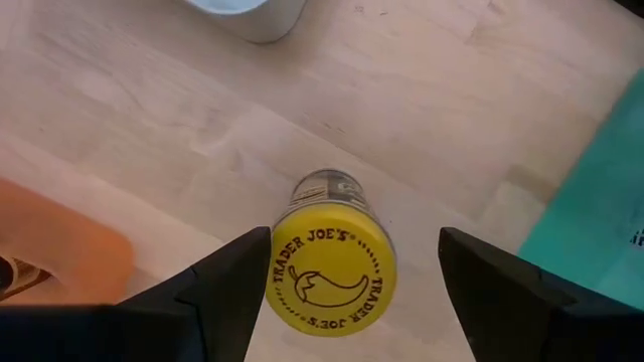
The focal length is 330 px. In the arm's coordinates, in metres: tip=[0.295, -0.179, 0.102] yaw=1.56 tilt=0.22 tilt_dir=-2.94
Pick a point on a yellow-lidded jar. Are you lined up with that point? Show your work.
Yellow-lidded jar: at (330, 265)
Spot straight below the gripper: (356, 238)
Error right in the image ~ -0.009 m
Error up in the image ~ -0.010 m
Image right, in the arm's axes = (cos(yaw), sin(yaw)) = (cos(1.56), sin(1.56)) = (0.011, 1.000)
Image up, in the arm's axes = (-sin(yaw), cos(yaw)) = (-1.000, 0.011)
Move = error right * image right + error up * image up = -0.009 * (0.011, 1.000) + (-0.010) * (-1.000, 0.011) = (0.010, -0.009) m
Goal = tip + move = (0.295, -0.179) + (0.010, -0.009) = (0.305, -0.188) m
Distance to move = sqrt(0.010**2 + (-0.009)**2) = 0.013 m
Lined up (within 0.02 m)? 0.013 < 0.02, so yes
